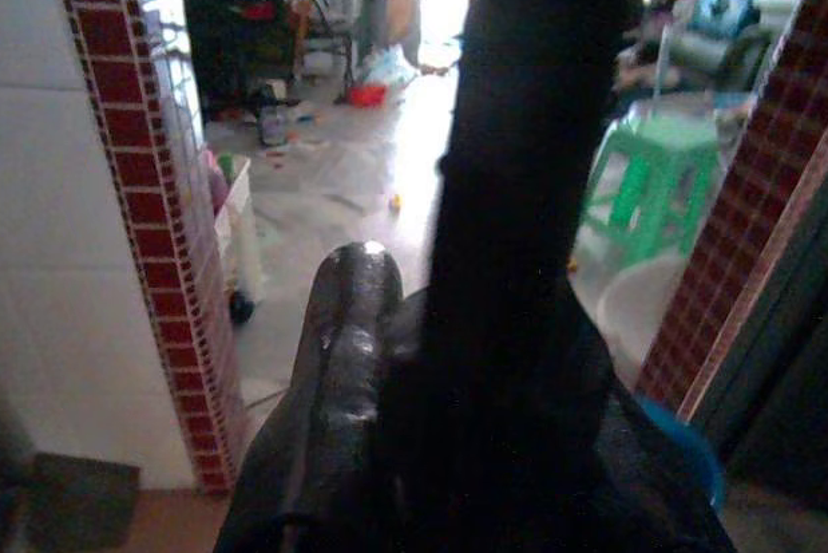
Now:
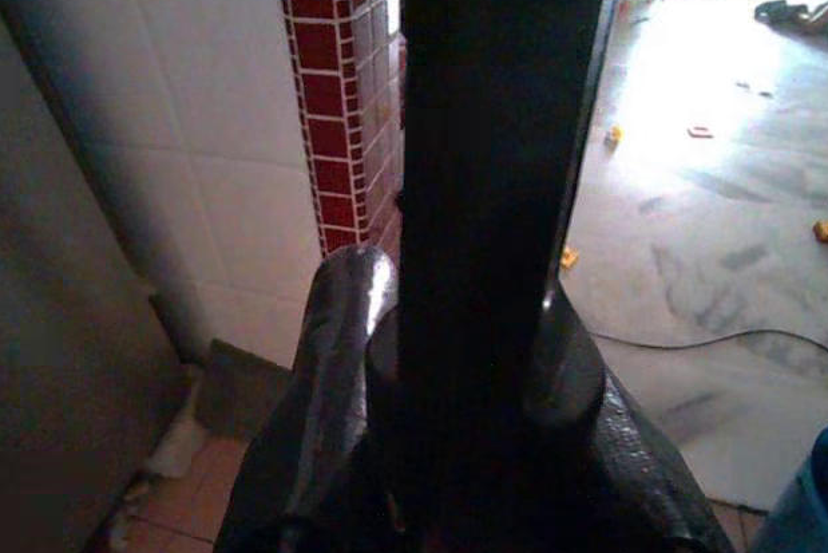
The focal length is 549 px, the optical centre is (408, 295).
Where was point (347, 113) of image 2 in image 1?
[171, 221]
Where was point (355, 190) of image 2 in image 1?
[184, 284]
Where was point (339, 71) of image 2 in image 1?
[161, 188]
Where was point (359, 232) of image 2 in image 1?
[192, 320]
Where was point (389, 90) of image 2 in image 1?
[202, 194]
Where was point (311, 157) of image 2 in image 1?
[139, 260]
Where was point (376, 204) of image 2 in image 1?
[204, 292]
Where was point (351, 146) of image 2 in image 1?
[177, 248]
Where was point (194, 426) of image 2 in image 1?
[26, 552]
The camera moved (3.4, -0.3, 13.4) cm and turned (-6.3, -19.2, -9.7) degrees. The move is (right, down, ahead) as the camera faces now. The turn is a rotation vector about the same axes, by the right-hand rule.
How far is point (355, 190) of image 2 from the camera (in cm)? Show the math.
Same point in image 1: (184, 284)
Lens distortion: small
Without the rotation = (184, 284) rotated by (6.3, 19.2, 9.7) degrees = (387, 206)
Disparity in x = 387 - 355 = 32 px
Pixels from centre = 387 - 408 = -21 px
Depth = (focal length * move right - pixels from centre * move ahead) / disparity = (549 * 3.4 - (-21) * 13.4) / 32 = (1866.6 - (-281.4)) / 32 = 2148 / 32 = 67.1 cm
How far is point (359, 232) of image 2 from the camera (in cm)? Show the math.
Same point in image 1: (192, 320)
Lens distortion: small
Without the rotation = (192, 320) rotated by (6.3, 19.2, 9.7) degrees = (389, 240)
Disparity in x = 389 - 359 = 30 px
Pixels from centre = 389 - 408 = -19 px
Depth = (focal length * move right - pixels from centre * move ahead) / disparity = (549 * 3.4 - (-19) * 13.4) / 30 = (1866.6 - (-254.6)) / 30 = 2121.2 / 30 = 70.7 cm
